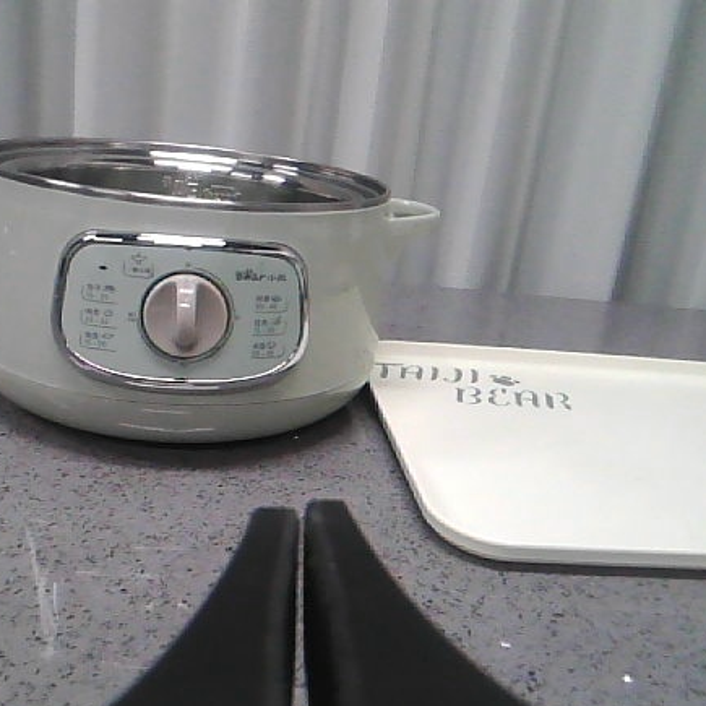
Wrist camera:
Operator: How far do the fingertips need to slide left or right to match up with the tray?
[A] right by 137 millimetres
[B] left by 137 millimetres
Robot: A
Operator: I need the approach-axis distance from the fingertips to the tray.
[A] 740 millimetres
[B] 179 millimetres
[C] 461 millimetres
[D] 287 millimetres
Robot: D
Operator: Tell me the sideways distance I'd have to cover to line up with the cream pot.
[A] right by 57 millimetres
[B] left by 57 millimetres
Robot: B
Operator: Is the cream pot still farther away than 200 millimetres along the line the tool tip is pointing?
[A] No
[B] Yes
Robot: B
